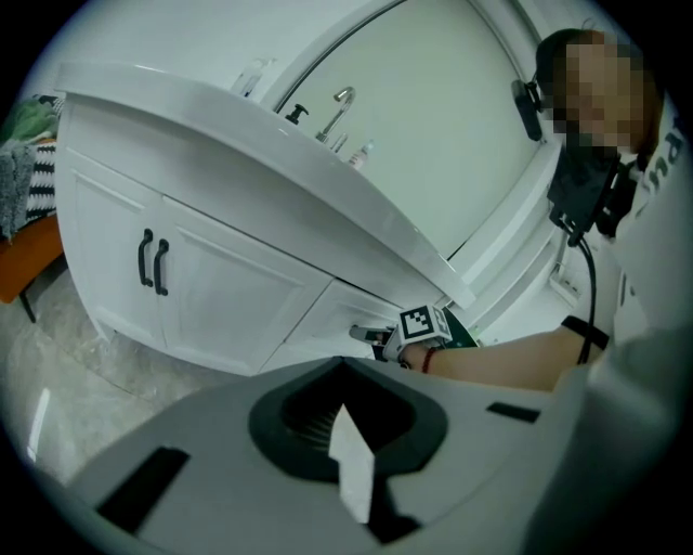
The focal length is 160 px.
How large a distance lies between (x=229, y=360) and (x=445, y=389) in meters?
0.528

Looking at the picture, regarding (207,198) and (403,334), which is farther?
(403,334)

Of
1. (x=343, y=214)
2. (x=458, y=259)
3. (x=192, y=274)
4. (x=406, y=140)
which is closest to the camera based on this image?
(x=343, y=214)

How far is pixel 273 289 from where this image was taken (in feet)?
0.891

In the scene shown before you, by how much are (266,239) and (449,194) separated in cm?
117.9

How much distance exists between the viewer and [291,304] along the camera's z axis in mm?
301

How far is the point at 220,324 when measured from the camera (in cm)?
29.4

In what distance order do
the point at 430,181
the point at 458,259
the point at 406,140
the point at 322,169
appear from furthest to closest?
1. the point at 458,259
2. the point at 430,181
3. the point at 406,140
4. the point at 322,169

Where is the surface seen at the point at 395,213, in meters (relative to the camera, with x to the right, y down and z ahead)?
(0.063, -0.081, 0.190)

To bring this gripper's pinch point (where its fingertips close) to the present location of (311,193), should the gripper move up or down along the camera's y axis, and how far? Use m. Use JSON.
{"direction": "up", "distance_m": 0.143}

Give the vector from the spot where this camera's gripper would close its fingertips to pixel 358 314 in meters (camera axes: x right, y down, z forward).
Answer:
(0.024, 0.030, 0.253)

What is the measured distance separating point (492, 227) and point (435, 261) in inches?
54.47

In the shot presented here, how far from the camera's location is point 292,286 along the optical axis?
0.907 ft

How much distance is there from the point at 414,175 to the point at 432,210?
291 millimetres

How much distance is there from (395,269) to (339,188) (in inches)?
7.47

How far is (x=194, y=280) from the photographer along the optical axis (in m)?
0.221

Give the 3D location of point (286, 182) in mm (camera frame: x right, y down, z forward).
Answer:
(-70, -115, 175)

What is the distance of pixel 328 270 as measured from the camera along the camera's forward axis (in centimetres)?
27.1

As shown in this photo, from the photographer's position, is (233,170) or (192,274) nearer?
(233,170)

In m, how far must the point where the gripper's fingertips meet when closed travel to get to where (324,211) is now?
0.176

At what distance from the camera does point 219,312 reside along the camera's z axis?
0.275 m

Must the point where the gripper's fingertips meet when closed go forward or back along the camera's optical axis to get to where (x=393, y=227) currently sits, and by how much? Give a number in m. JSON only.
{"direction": "forward", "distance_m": 0.093}

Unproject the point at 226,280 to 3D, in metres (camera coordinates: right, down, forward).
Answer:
(-0.196, 0.004, 0.239)

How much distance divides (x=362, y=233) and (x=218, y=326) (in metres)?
0.353

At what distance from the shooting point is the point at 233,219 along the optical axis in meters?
0.186

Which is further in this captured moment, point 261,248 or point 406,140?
point 406,140

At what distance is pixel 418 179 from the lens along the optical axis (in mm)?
818
